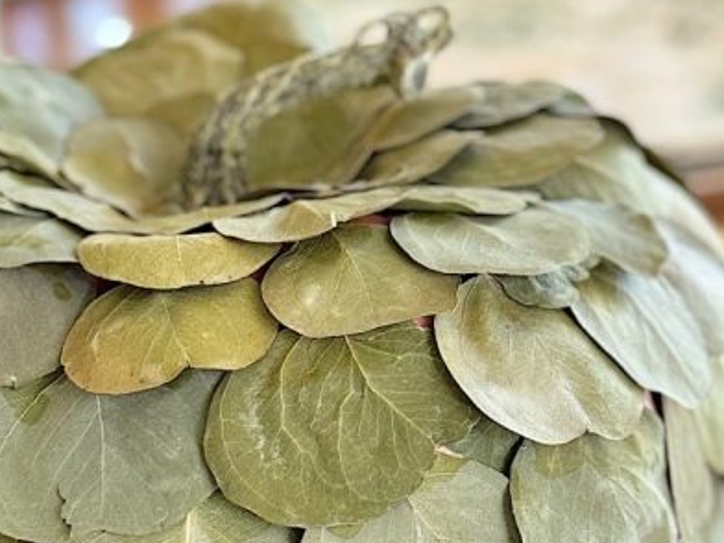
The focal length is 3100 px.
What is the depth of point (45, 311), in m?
0.672
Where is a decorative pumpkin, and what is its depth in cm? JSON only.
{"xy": [209, 455], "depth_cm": 65.3}
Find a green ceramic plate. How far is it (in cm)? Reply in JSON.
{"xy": [651, 43], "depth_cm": 115.8}
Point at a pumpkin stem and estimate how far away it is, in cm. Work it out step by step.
Position in the image: (301, 89)
Endpoints: (181, 172), (446, 13)
Span in the image = √((446 - 181)² + (172 - 13)²) = 309 px
True span ≈ 7.3 cm
Distance = focal length × true span / span in the image = 3100 × 7.3 / 309 = 73.2 cm
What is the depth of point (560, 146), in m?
0.715
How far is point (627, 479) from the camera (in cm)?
67.4
